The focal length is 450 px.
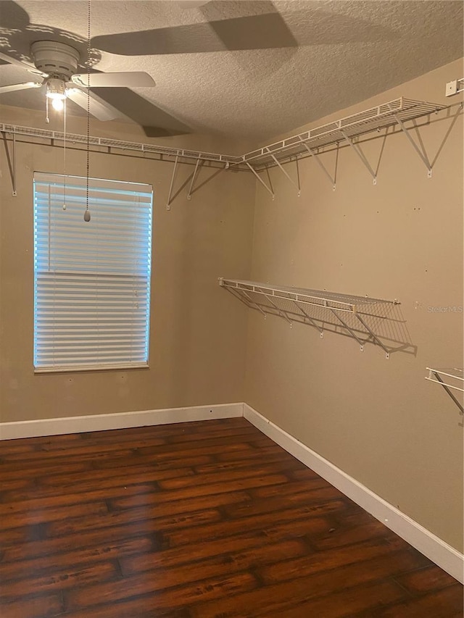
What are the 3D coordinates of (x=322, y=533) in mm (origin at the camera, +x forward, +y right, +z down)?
(2436, 488, 1206)

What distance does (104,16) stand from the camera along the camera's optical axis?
71.6 inches

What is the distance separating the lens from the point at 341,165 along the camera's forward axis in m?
2.90

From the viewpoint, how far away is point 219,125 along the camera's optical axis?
3.34 metres

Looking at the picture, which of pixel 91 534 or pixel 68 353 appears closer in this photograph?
pixel 91 534

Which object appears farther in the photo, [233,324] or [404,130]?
[233,324]

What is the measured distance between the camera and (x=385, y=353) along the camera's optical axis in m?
2.54

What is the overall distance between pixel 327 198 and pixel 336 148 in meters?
0.32

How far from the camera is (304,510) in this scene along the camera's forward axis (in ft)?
8.71

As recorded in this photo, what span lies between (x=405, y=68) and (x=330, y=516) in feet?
7.91

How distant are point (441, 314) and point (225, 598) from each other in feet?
5.34

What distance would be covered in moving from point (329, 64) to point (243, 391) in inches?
109

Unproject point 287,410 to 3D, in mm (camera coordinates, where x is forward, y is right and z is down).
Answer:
(3473, 424, 777)

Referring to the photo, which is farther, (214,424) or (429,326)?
(214,424)

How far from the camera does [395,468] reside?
247 centimetres

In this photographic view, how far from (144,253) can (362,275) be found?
1.78 m

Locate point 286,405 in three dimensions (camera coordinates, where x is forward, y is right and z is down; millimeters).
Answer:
(3492, 416, 742)

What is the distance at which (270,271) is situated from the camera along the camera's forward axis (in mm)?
3721

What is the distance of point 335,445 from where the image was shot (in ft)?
9.66

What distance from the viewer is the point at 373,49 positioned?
2029 mm

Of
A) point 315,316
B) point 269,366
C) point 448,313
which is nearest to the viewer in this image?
point 448,313

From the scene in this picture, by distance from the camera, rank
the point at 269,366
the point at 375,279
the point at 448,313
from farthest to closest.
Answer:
the point at 269,366, the point at 375,279, the point at 448,313

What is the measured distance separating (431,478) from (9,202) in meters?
3.17
